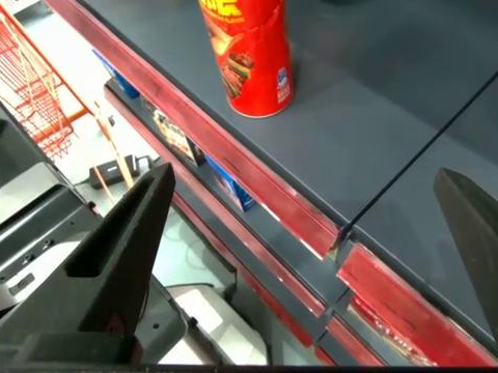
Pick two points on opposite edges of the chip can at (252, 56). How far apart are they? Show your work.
True size ~ 6.1 cm
Opposite edges: (217, 60), (290, 52)
Size in pixels = sqrt((290 - 217)**2 + (60 - 52)**2) = 73 px
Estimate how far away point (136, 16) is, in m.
0.421
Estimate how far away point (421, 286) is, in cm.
24.0
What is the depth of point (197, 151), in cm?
75.5
